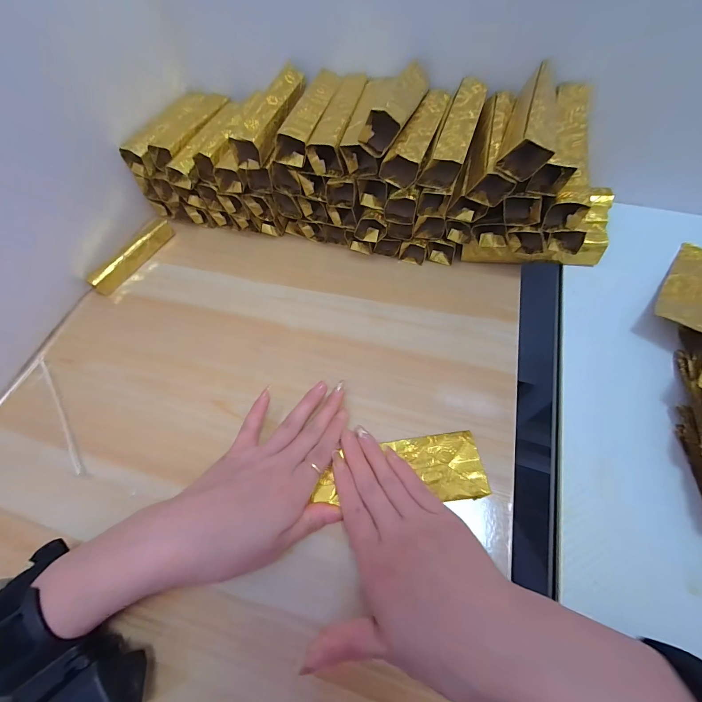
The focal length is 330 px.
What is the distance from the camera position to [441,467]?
247 mm

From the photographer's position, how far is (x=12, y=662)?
162 millimetres

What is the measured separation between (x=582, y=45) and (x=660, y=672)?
3.497ft

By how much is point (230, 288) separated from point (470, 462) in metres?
0.292

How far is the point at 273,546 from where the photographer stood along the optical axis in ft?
0.678

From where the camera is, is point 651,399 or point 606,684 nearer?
point 606,684

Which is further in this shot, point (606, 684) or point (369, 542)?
point (369, 542)

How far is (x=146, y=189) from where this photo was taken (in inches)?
15.66

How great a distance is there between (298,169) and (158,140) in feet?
0.534

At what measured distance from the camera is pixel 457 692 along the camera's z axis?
154 mm

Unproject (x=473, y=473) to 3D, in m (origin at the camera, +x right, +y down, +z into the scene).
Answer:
(0.090, 0.090, 0.240)

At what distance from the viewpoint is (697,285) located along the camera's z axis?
31.3cm

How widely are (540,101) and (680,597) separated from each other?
1.198 feet

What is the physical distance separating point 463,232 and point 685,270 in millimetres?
221

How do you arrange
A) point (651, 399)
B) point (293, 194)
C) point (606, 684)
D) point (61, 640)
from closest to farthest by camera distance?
point (606, 684), point (61, 640), point (651, 399), point (293, 194)

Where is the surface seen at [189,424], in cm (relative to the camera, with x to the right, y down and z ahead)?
(-13.7, 6.3, 27.8)

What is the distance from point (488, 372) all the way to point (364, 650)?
0.725ft

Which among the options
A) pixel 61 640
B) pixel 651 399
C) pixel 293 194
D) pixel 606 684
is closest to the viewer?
pixel 606 684

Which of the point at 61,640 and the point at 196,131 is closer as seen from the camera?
the point at 61,640

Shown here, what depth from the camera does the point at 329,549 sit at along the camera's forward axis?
23.1 cm

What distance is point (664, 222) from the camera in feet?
1.262

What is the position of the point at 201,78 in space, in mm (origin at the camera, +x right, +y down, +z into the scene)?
(-190, -346, 415)

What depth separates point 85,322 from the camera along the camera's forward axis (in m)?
0.350
